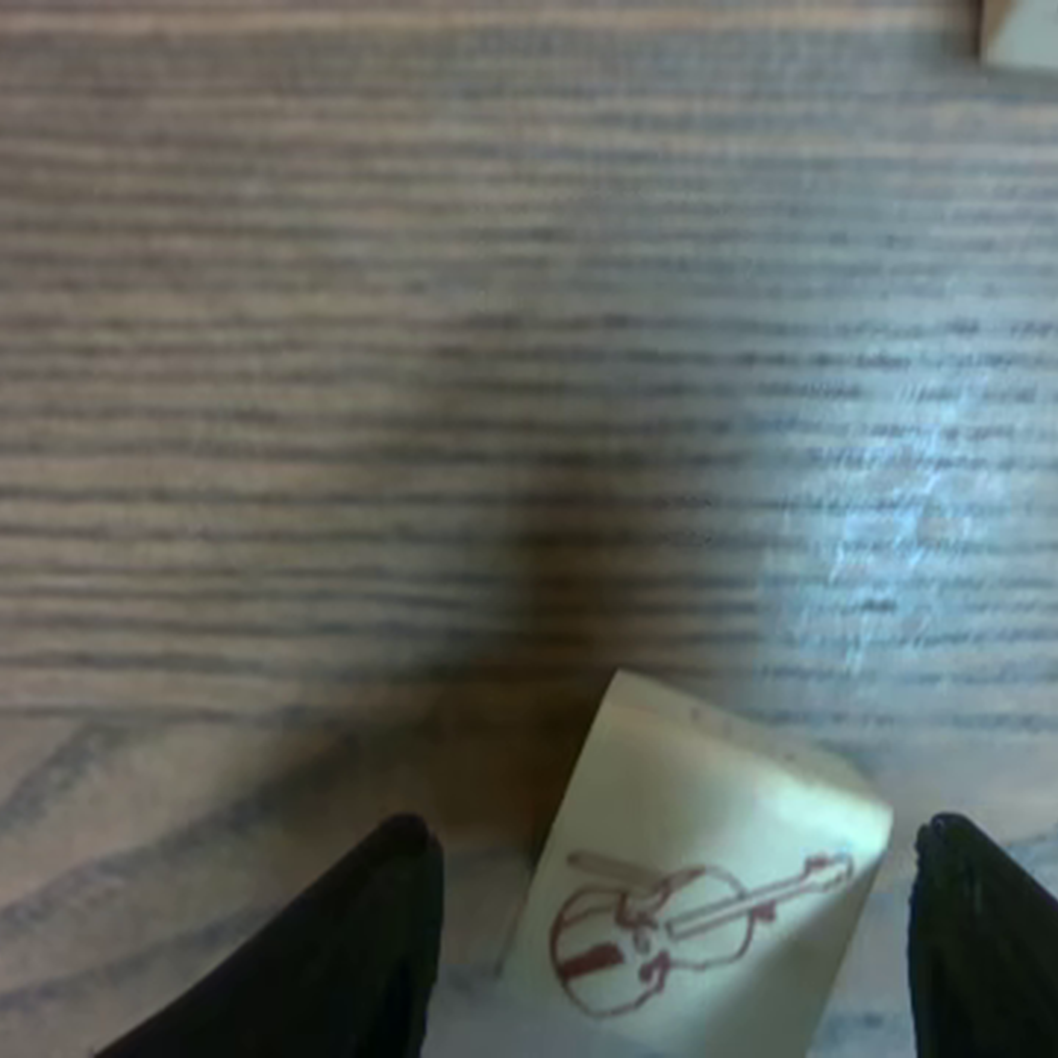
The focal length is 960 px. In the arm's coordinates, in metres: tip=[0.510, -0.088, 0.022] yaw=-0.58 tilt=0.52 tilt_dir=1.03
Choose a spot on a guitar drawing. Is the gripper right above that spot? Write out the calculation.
Guitar drawing: pixel (648, 924)
Going straight down, the gripper lands at: (652, 868)
Gap right in the picture ≈ -0.001 m
Gap up in the picture ≈ -0.003 m
Picture right, in the arm's axes = (cos(yaw), sin(yaw)) = (cos(-0.58), sin(-0.58)) = (0.836, -0.548)
Picture up, in the arm's axes = (-sin(yaw), cos(yaw)) = (0.548, 0.836)
Move = gap right * picture right + gap up * picture up = -0.001 * (0.836, -0.548) + (-0.003) * (0.548, 0.836) = (-0.002, -0.002) m
Goal = tip + move = (0.510, -0.088) + (-0.002, -0.002) = (0.508, -0.090) m
Distance to move = sqrt((-0.002)^2 + (-0.002)^2) = 0.003 m
Lined up (within 0.02 m)? 0.003 < 0.02, so yes
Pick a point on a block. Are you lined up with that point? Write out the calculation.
Block: pixel (712, 853)
Going straight down, the gripper lands at: (652, 868)
Gap right in the picture ≈ 0.006 m
Gap up in the picture ≈ 0.004 m
Picture right, in the arm's axes = (cos(yaw), sin(yaw)) = (cos(-0.58), sin(-0.58)) = (0.836, -0.548)
Picture up, in the arm's axes = (-sin(yaw), cos(yaw)) = (0.548, 0.836)
Move = gap right * picture right + gap up * picture up = 0.006 * (0.836, -0.548) + 0.004 * (0.548, 0.836) = (0.007, 0.000) m
Goal = tip + move = (0.510, -0.088) + (0.007, 0.000) = (0.517, -0.088) m
Distance to move = sqrt(0.007^2 + 0.000^2) = 0.007 m
Lined up (within 0.02 m)? 0.007 < 0.02, so yes
